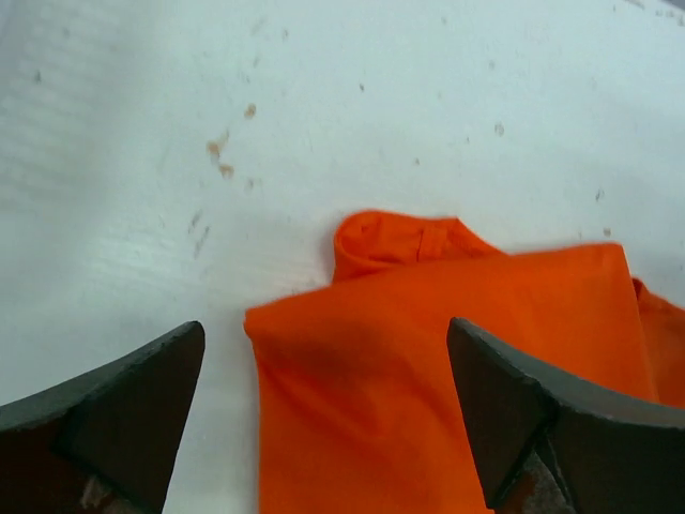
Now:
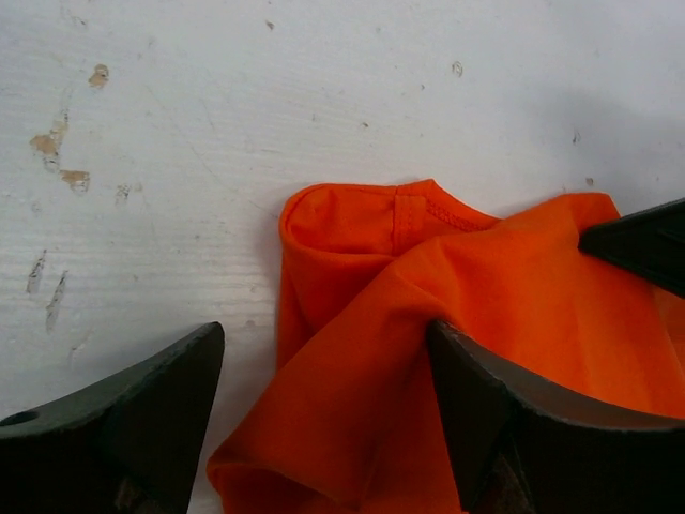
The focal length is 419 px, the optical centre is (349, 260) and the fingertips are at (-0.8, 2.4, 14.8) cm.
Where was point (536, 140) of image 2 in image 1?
[560, 192]
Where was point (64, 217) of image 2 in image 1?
[215, 193]
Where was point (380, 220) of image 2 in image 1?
[411, 241]
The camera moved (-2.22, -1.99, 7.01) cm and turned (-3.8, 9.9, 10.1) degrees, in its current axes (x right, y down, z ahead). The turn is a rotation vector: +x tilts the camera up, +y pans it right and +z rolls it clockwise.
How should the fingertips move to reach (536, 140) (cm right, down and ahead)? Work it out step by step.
Match in image 1: (560, 192)
Lens distortion: small
Corrected for the turn = (560, 192) rotated by (3.8, -9.9, -10.1) degrees = (462, 140)
Disparity in x = 462 - 536 = -74 px
Pixels from centre = 462 - 349 = 113 px
Depth = (focal length × move right - pixels from centre × move ahead) / disparity = (419 × (-2.22) - 113 × 7.01) / (-74) = (-930.18 - 792.13) / (-74) = -1722.31 / (-74) = 23.3 cm
Right of the camera ≈ 10.5 cm
Down from the camera ≈ -6.7 cm
Offset = (right, down, depth) - fingertips = (10.5, -6.7, 23.3) - (-0.8, 2.4, 14.8) = (11.3, -9.1, 8.5) cm
Would the fingertips close on that exact spot? no
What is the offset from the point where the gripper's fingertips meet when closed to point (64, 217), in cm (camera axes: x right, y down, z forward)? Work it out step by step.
Match in image 1: (215, 193)
Lens distortion: small
Corrected for the turn = (215, 193) rotated by (3.8, -9.9, -10.1) degrees = (114, 192)
Disparity in x = 114 - 64 = 50 px
Pixels from centre = 114 - 349 = -235 px
Depth = (focal length × move right - pixels from centre × move ahead) / disparity = (419 × (-2.22) - (-235) × 7.01) / 50 = (-930.18 - (-1647.35)) / 50 = 717.17 / 50 = 14.3 cm
Right of the camera = (x - centre x) × depth / focal length = (64 - 349) × 14.3 / 419 = -9.7 cm
Down from the camera = (y - centre y) × depth / focal length = (217 - 260) × 14.3 / 419 = -1.5 cm
Offset = (right, down, depth) - fingertips = (-9.7, -1.5, 14.3) - (-0.8, 2.4, 14.8) = (-8.9, -3.9, -0.5) cm
Would the fingertips close on that exact spot? no
